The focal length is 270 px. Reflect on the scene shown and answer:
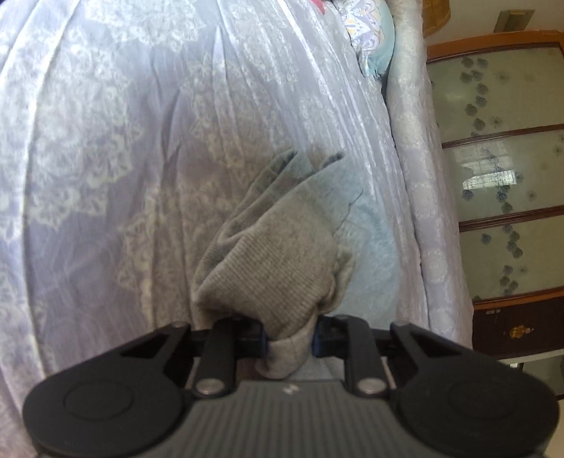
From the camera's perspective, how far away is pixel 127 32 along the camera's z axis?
0.352ft

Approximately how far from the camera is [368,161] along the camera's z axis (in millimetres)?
390

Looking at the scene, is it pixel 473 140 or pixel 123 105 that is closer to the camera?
pixel 123 105

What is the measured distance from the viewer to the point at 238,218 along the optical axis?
15.9cm

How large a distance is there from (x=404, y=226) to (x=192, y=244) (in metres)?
0.540

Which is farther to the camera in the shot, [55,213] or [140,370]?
[55,213]

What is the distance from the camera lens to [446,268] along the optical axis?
27.01 inches

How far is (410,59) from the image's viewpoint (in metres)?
0.600

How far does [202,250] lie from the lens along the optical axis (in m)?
0.140

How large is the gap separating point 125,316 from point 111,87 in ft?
0.354

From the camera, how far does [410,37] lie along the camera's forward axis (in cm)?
58.0

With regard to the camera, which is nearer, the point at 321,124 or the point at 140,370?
the point at 140,370

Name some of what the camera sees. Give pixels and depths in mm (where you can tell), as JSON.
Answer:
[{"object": "bed", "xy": [101, 154], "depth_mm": 98}, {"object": "pillow", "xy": [372, 36], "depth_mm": 476}, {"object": "pants", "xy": [270, 253]}]

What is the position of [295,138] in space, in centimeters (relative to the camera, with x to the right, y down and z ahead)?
(1.1, -8.0, 23.4)

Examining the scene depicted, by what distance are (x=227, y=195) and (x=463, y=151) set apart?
2.078 meters

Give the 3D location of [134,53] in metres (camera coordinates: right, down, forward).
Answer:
(-0.082, -0.098, 0.113)

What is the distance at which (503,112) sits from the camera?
1356 millimetres

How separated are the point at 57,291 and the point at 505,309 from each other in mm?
2702
